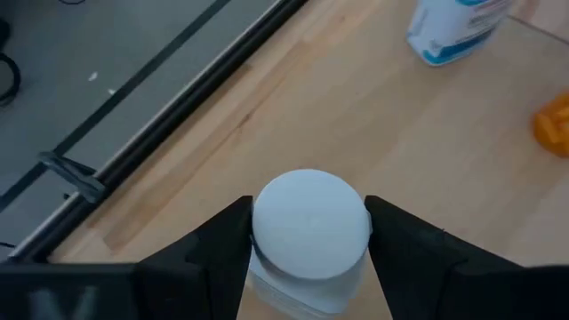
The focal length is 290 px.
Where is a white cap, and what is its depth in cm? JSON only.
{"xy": [311, 218], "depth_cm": 9.0}
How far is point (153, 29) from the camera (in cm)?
159.2
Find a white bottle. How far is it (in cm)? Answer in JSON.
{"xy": [453, 23], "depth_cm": 16.3}
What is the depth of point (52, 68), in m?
1.60
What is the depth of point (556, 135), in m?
0.17
